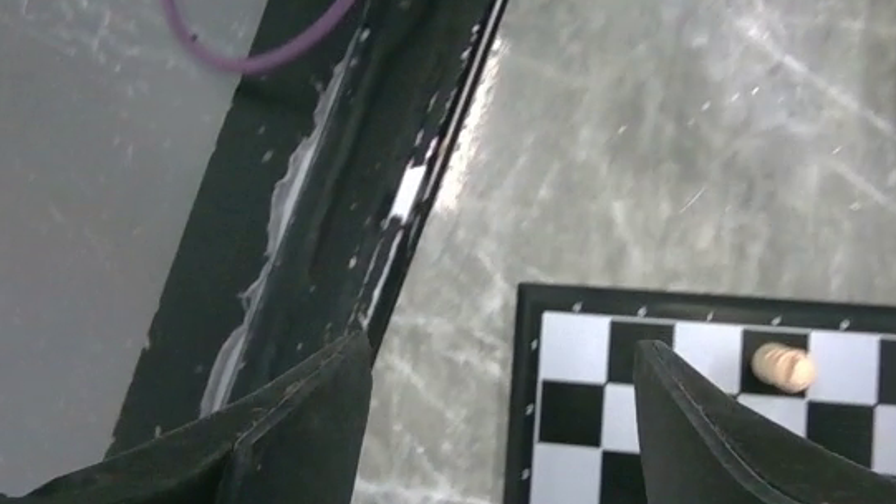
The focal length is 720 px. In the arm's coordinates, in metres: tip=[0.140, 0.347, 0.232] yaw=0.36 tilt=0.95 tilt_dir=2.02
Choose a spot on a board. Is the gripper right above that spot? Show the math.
Board: pixel (886, 410)
Spot straight below the gripper: (567, 337)
Offset right in the picture ~ 0.150 m
Offset up in the picture ~ -0.033 m
Picture right, in the arm's axes = (cos(yaw), sin(yaw)) = (cos(0.36), sin(0.36)) = (0.936, 0.352)
Picture up, in the arm's axes = (-sin(yaw), cos(yaw)) = (-0.352, 0.936)
Move = offset right * picture right + offset up * picture up = 0.150 * (0.936, 0.352) + (-0.033) * (-0.352, 0.936) = (0.152, 0.022) m
Goal = tip + move = (0.140, 0.347) + (0.152, 0.022) = (0.292, 0.369) m
Distance to move = sqrt(0.152**2 + 0.022**2) = 0.154 m
Lined up (within 0.02 m)? 0.154 >= 0.02, so no
